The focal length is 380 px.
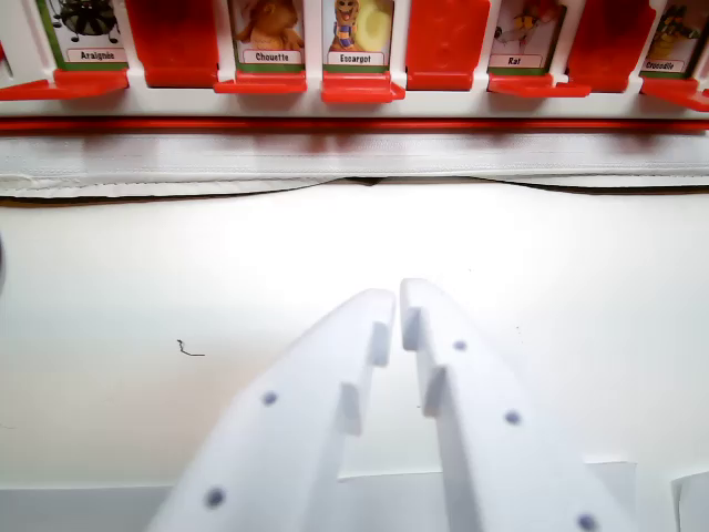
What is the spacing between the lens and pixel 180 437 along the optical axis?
0.15 meters

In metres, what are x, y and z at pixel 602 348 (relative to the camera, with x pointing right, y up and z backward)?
(0.109, -0.043, -0.171)

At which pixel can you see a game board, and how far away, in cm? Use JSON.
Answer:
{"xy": [355, 124], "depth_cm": 15.8}

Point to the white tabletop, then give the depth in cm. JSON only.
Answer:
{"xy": [166, 266], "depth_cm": 16.0}

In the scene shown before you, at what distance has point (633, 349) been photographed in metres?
0.17

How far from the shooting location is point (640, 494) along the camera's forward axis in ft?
0.53

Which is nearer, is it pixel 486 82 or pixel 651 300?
pixel 486 82

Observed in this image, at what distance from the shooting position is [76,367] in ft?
0.49

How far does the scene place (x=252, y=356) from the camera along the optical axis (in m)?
0.16

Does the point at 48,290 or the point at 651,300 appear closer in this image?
the point at 48,290

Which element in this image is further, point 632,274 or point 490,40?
point 632,274

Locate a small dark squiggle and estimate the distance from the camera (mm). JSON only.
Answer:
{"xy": [191, 350], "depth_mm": 156}

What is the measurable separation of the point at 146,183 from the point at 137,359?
7.2 cm

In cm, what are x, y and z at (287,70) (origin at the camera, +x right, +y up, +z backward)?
(-2.7, 7.1, -15.0)

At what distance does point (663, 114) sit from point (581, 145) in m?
0.04

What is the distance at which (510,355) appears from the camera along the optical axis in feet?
0.55

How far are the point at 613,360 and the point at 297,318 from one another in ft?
0.46

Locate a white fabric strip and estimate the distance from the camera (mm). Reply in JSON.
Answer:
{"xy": [355, 161], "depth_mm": 162}

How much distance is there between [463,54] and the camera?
5.67 inches

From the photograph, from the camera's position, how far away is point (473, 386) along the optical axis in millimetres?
65

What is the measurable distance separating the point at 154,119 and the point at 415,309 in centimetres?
13.1
